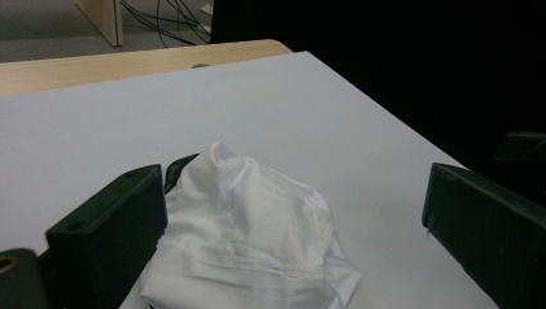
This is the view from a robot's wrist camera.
At what distance from the camera does point (12, 38) appear?
147.0 centimetres
If you measured from the camera, would point (261, 143) or point (83, 27) be closer?
point (261, 143)
Is point (528, 153) or is point (376, 153) the farther one from the camera?
point (376, 153)
Estimate the camera's range to point (293, 120).
43.6 centimetres
Please report the distance between the lens and point (20, 209).
23.3 centimetres
If you stretched a string from point (528, 153) straight to point (20, 209), how long would it be?
41.7 centimetres
